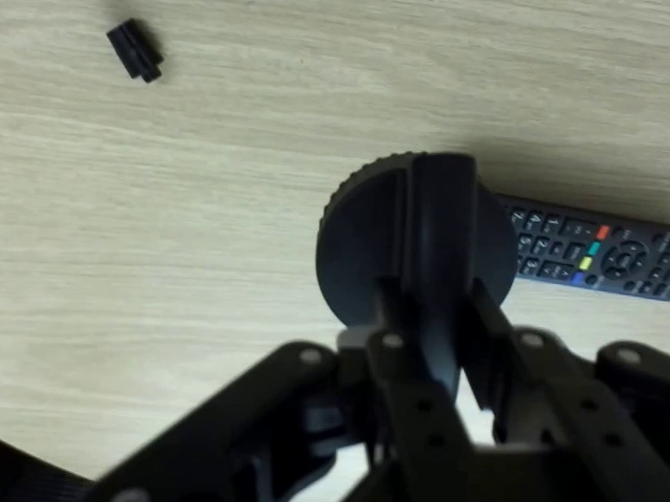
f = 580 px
Question: I'm trying to figure out if the spot at pixel [506, 234] or the spot at pixel [38, 149] is closer to the camera. Which?
Answer: Closer: the spot at pixel [506, 234]

Question: Which is farther out, the spot at pixel [360, 69] or the spot at pixel [148, 403]?
Answer: The farther one is the spot at pixel [148, 403].

Question: Going by depth from the camera, is the spot at pixel [192, 58] the nearer one relative to the spot at pixel [650, 212]? Reply YES or NO.
Answer: YES

Question: Please report the distance between the lens and the spot at pixel [175, 153]. In mm, please.
Answer: That's 310 mm.

Question: Determine the distance from the spot at pixel [506, 234] to the spot at pixel [148, 403]. In mm, please.
Answer: I get 312 mm.

